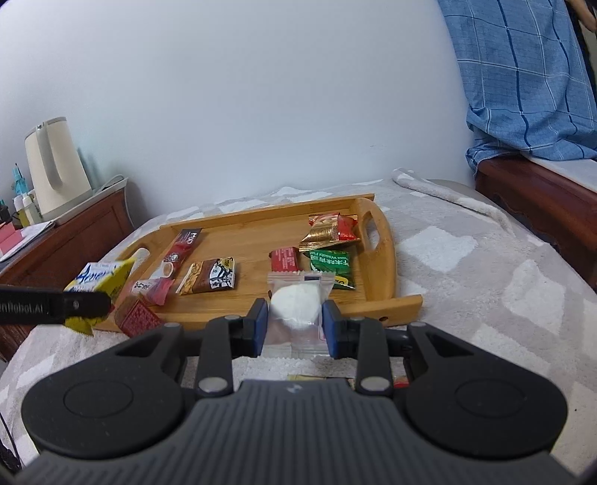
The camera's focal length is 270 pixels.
1. Which lies at the greater depth: the grey-and-white checked blanket seen at (485, 284) or the white round sweet seen at (297, 306)?
the grey-and-white checked blanket
2. Which lies at the greater depth: the pink wrapped sweet seen at (155, 289) or the long red coffee stick seen at (184, 244)?
the long red coffee stick
3. Which lies at the greater depth: the dark wooden cabinet seen at (75, 239) or the red-and-gold packet seen at (328, 231)?
the dark wooden cabinet
4. Which lies at the greater depth: the red bar seen at (286, 259) or point (493, 48)?
point (493, 48)
5. Which lies at the greater depth: point (192, 89) or the tray seen at (388, 257)?
point (192, 89)
6. Which lies at the greater depth: point (447, 273) or point (405, 83)?
point (405, 83)
